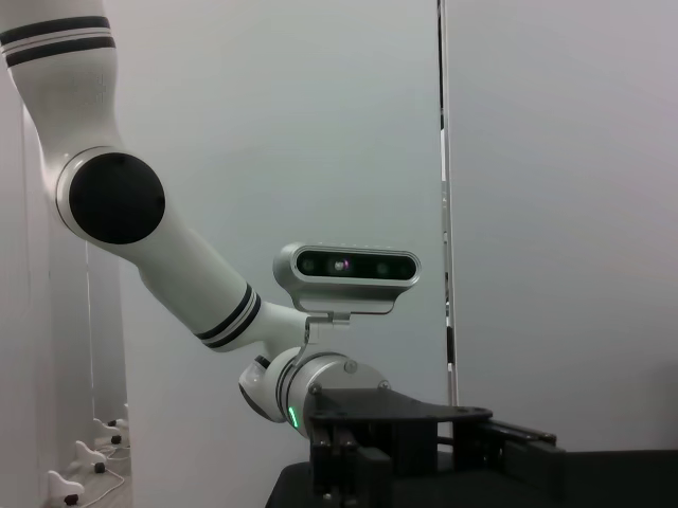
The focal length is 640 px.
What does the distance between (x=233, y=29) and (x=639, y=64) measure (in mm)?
436

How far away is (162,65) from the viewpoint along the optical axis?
713 millimetres

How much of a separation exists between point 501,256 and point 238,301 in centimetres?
35.6

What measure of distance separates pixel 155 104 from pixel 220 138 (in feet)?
0.265

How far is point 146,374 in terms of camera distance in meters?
0.742

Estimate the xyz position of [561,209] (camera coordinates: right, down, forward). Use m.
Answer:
(0.235, -0.051, 0.703)

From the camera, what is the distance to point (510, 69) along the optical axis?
0.693 m

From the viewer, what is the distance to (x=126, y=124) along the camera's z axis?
715 millimetres

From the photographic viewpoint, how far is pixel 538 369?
2.342ft

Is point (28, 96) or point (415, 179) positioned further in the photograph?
point (415, 179)

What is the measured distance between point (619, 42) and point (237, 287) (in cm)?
49.9

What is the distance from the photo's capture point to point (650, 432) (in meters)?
0.710

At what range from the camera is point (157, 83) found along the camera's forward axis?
0.713 meters

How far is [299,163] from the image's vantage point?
2.336 feet

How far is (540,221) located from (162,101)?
0.437 meters

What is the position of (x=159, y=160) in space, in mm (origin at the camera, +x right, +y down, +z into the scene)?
(-208, -107, 719)

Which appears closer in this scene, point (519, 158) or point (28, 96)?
point (28, 96)

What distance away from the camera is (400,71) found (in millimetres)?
699

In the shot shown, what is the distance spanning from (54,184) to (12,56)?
0.074 metres

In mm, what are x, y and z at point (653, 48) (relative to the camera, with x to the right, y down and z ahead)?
(325, -221, 687)
